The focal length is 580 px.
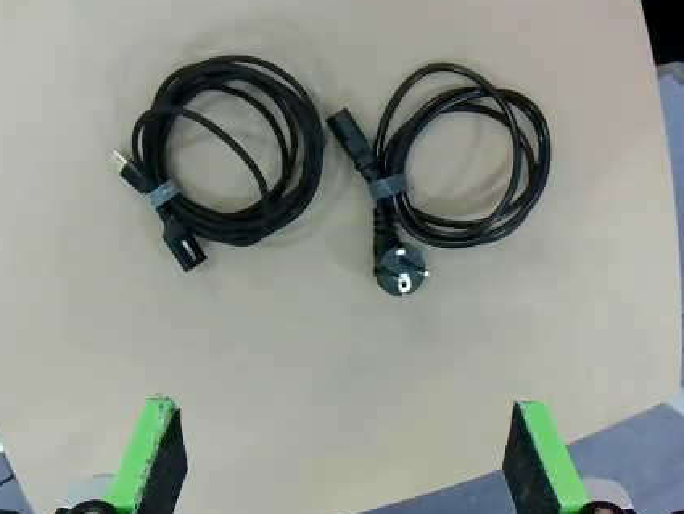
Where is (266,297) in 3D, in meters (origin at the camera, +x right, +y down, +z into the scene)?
(-0.054, 0.029, 0.417)

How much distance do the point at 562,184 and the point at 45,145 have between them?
387 mm

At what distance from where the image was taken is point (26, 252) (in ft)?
1.261

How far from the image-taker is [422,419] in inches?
17.88

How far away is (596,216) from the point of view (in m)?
0.447

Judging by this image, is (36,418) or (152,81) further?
(36,418)

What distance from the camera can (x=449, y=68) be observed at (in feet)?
1.323

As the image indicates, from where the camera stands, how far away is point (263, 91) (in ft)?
1.240

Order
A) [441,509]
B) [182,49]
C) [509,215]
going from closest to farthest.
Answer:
[182,49], [509,215], [441,509]

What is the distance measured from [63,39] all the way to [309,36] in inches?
6.88

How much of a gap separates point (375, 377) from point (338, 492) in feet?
0.344

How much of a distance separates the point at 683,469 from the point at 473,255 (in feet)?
5.543

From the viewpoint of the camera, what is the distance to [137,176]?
0.376m

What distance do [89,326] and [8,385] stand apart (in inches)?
3.49

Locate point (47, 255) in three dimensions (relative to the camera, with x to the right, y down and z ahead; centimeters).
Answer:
(-21.1, -0.2, 38.7)

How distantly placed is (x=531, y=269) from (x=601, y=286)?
0.070 metres

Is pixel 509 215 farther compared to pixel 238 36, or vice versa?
pixel 509 215

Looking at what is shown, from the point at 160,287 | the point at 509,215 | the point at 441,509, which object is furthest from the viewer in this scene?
the point at 441,509

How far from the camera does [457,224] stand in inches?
16.39

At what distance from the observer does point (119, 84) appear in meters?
0.375

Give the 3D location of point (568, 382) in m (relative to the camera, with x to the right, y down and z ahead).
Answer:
(0.194, 0.107, 0.471)

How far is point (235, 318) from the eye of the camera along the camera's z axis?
417 millimetres

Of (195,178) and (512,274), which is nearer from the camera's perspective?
(195,178)
